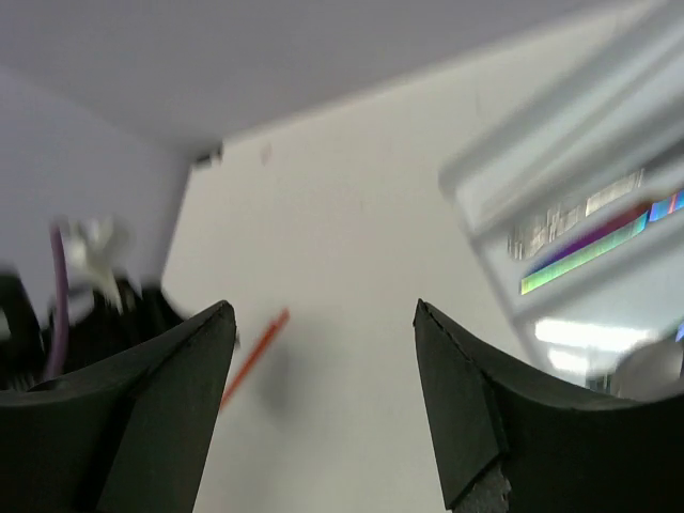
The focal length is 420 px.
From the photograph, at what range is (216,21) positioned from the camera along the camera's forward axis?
1.642ft

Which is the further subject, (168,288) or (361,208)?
(168,288)

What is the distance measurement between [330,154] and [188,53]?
237mm

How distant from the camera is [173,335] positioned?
10.7 centimetres

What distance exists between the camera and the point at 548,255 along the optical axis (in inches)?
13.95

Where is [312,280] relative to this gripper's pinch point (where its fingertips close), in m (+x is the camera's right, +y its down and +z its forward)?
(-0.033, 0.007, 0.402)

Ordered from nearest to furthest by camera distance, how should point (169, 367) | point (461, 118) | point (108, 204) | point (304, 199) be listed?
1. point (169, 367)
2. point (461, 118)
3. point (304, 199)
4. point (108, 204)

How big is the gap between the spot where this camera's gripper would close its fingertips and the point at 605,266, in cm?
26.8

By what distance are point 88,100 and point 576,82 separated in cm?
78.5

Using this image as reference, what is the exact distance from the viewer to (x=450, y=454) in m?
0.102

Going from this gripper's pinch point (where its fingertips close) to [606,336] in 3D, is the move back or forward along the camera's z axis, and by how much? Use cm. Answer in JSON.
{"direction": "forward", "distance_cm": 16.0}

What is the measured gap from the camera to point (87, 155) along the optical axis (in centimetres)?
78.8

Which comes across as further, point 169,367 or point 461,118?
point 461,118

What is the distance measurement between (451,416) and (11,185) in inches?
33.93

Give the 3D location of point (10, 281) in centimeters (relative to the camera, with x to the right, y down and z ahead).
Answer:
(-24.7, 1.4, 30.8)

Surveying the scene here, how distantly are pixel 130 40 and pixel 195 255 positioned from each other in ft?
1.209

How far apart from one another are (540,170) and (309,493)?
40.8cm

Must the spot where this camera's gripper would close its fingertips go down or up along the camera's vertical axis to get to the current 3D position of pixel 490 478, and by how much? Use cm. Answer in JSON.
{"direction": "down", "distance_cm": 2.3}

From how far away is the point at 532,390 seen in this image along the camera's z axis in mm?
72

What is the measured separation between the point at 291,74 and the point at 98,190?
479mm

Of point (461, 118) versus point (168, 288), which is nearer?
point (461, 118)

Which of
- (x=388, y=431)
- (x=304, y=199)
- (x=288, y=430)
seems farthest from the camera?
(x=304, y=199)

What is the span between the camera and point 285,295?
1.896 feet

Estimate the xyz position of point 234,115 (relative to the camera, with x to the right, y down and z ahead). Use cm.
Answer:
(-18.2, -24.8, 70.4)

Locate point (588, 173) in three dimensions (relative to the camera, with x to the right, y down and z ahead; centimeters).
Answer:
(20.9, -7.6, 35.2)

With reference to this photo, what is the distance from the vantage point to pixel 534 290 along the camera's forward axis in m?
0.353

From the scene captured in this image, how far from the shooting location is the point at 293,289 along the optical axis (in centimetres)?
57.1
